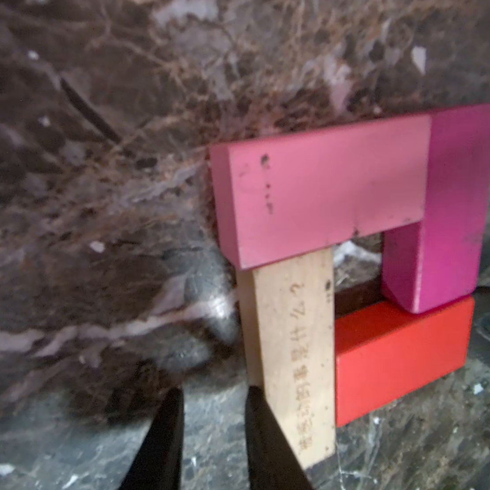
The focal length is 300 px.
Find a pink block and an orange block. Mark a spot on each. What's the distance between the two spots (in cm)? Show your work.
Pink block: pixel (308, 189), depth ≈ 7.5 cm
Orange block: pixel (400, 349), depth ≈ 10.2 cm
Offset in the image plane ≈ 6.2 cm
Depth offset = 10.2 - 7.5 = 2.7 cm
Straight-line distance = sqrt(offset in the image plane^2 + depth offset^2) = sqrt(6.2^2 + 2.7^2) = 6.8 cm
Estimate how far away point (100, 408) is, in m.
0.089
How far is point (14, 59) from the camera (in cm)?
6.2
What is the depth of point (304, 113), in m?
0.085
